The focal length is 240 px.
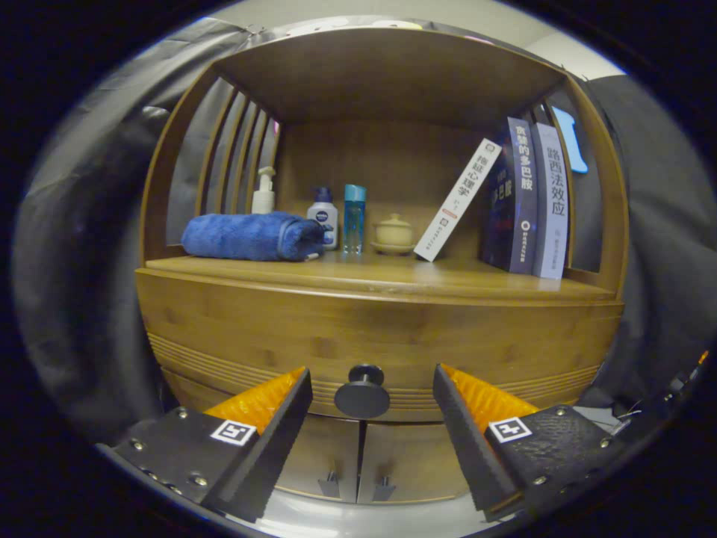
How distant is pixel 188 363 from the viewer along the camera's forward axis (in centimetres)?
19.4

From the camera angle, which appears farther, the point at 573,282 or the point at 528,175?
the point at 528,175

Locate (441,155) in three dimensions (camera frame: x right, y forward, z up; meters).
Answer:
(0.183, 0.479, 0.298)

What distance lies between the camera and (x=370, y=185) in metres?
0.511

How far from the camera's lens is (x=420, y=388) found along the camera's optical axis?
0.178 meters

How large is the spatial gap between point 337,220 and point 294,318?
0.364 metres

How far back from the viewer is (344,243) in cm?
46.4

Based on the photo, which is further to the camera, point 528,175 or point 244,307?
point 528,175

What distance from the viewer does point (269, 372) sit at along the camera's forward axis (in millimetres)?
195

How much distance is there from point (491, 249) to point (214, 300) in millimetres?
397

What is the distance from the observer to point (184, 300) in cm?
19.9

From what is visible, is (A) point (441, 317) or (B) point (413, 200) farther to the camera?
(B) point (413, 200)

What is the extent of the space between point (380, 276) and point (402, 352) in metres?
0.077

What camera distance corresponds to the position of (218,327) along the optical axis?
19.7 cm

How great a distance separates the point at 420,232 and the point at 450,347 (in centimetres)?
37.3

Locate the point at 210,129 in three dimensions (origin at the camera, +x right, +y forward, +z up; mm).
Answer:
(-460, 522, 490)

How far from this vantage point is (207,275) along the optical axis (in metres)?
0.201
